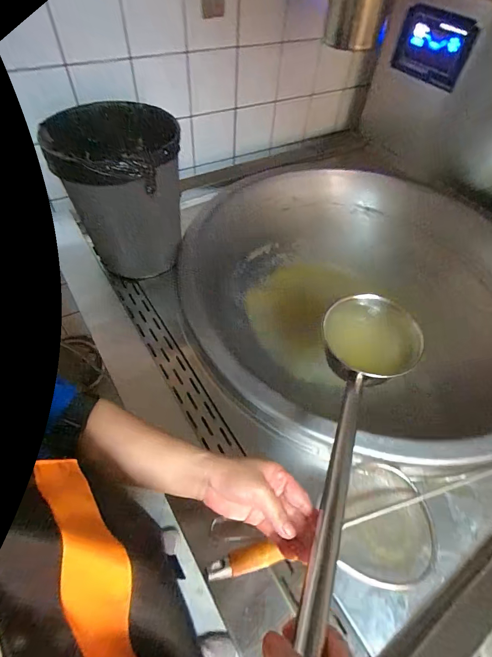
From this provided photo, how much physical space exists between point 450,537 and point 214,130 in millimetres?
1152

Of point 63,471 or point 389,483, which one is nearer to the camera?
point 63,471

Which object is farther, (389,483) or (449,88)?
(449,88)

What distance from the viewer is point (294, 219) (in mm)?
1008

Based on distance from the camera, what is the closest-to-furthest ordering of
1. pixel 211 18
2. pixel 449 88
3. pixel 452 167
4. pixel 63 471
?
pixel 63 471, pixel 211 18, pixel 449 88, pixel 452 167

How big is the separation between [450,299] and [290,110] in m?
0.769

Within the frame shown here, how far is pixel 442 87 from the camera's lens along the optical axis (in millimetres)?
1042

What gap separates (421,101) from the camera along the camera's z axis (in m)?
1.113

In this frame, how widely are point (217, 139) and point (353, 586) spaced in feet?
3.854

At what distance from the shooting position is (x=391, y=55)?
3.229 feet

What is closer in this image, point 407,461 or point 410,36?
point 407,461

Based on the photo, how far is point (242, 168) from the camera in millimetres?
963

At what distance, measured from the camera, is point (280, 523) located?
0.322 meters

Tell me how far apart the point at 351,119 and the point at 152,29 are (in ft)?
2.555

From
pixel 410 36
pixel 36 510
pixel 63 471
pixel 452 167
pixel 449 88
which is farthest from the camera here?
pixel 452 167

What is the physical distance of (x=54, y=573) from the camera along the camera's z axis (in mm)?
195

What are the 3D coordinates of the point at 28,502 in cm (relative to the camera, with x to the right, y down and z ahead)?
(-13.2, 10.6, 20.2)

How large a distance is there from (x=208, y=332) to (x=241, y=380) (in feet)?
0.868

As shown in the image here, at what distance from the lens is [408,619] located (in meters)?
0.444

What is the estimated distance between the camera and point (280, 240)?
1.039 metres

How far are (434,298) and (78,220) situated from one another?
3.235 feet

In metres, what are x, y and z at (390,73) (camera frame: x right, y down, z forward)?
(0.443, -0.779, 1.017)

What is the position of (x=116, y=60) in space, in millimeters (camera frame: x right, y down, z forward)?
(-279, -577, 717)
